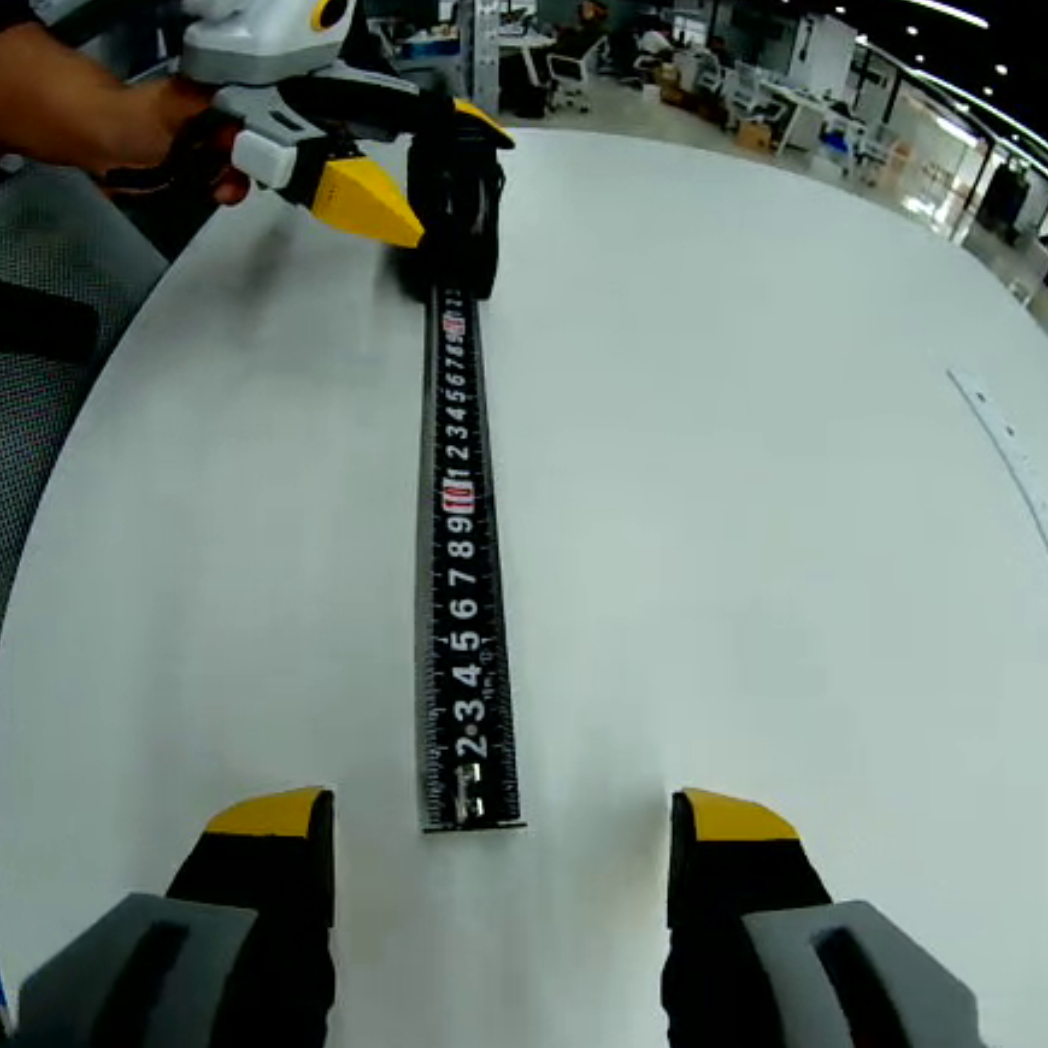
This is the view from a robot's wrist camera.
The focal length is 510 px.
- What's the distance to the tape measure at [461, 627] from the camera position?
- 149 millimetres
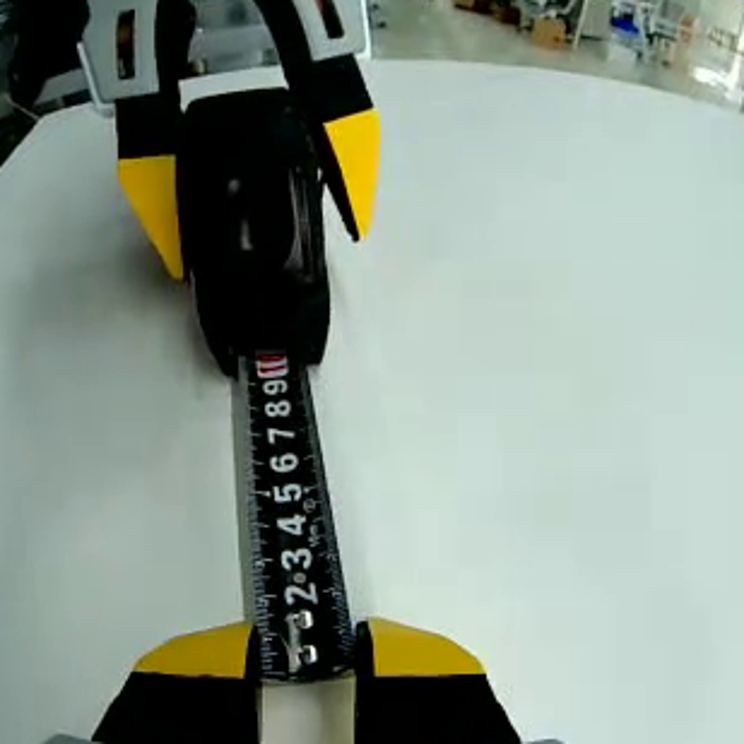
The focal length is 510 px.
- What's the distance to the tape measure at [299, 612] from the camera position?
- 117 millimetres
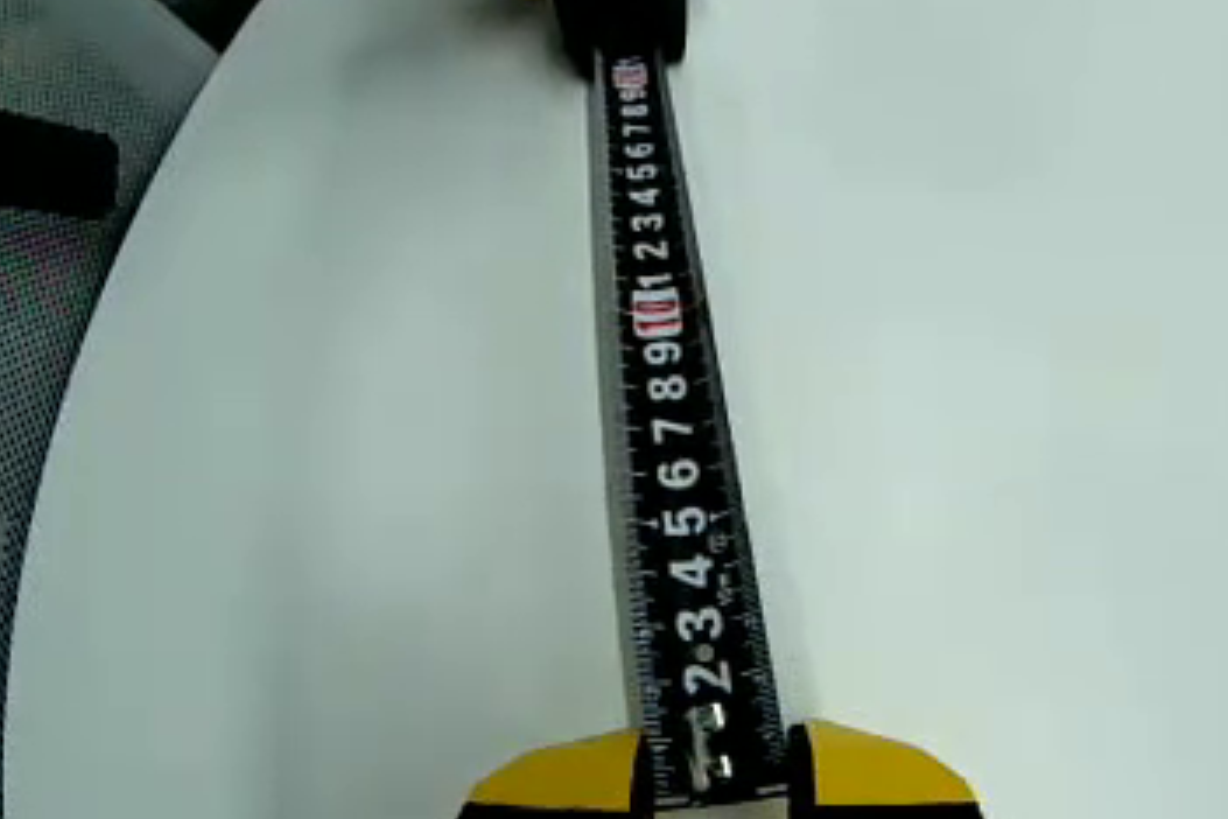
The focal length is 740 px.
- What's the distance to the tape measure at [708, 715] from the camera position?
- 117 millimetres
